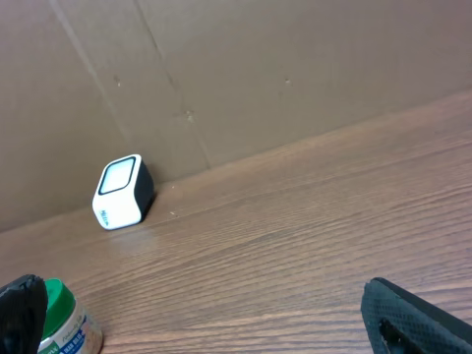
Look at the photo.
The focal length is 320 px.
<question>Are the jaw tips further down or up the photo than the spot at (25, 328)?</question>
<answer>In the photo, the jaw tips appear further up.</answer>
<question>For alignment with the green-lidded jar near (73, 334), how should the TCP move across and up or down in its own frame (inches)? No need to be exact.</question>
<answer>Go 5 in to the left and 8 in down.</answer>
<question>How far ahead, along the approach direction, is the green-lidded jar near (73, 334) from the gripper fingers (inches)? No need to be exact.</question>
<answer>About 6 in.</answer>
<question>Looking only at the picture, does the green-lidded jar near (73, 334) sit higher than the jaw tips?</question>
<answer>No.</answer>
